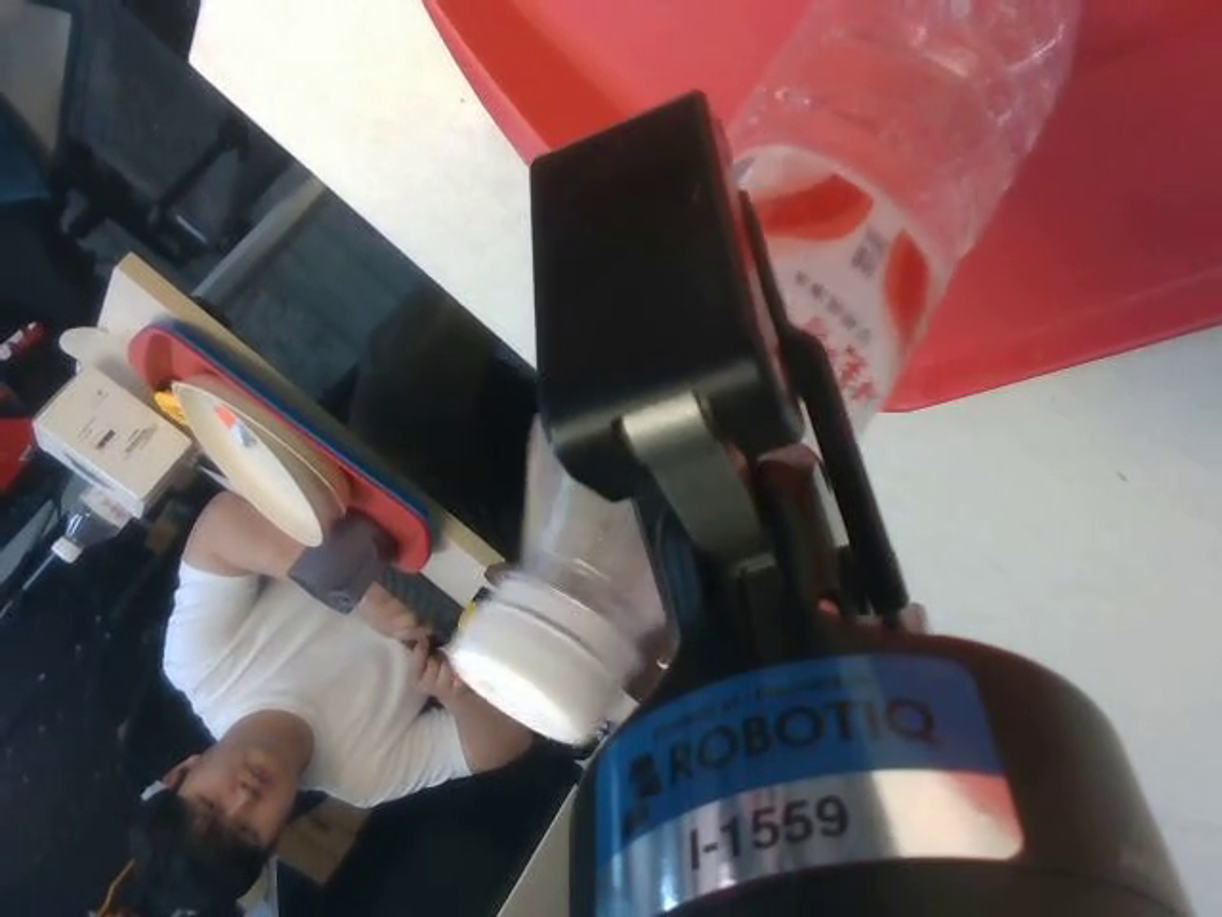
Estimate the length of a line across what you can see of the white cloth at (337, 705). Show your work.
Physical size ≈ 53.4 cm
Edges: (172, 615), (463, 775)
Size in pixels = √((463 − 172)² + (775 − 615)²) = 332 px
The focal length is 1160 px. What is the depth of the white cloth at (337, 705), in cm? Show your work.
Distance = focal length × physical size / size in pixels = 1160 × 53.4 / 332 = 186.6 cm
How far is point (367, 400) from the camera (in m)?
1.595
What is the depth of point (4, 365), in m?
2.577
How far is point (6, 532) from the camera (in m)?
3.826
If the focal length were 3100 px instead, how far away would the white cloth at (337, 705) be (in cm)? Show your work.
Distance = focal length × physical size / size in pixels = 3100 × 53.4 / 332 = 498.6 cm
